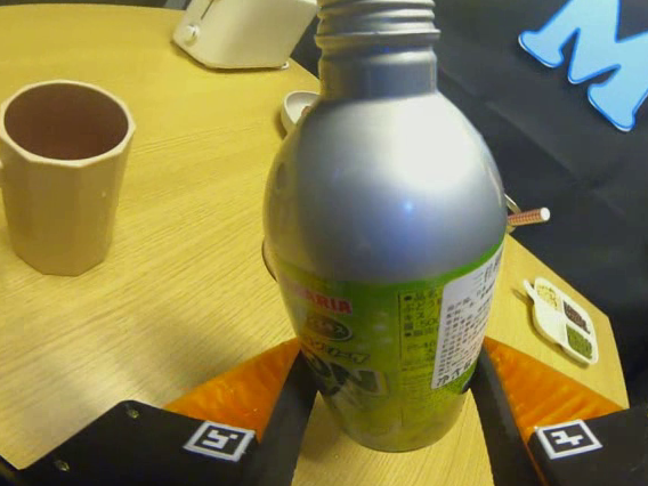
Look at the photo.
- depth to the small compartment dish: 16.0 inches
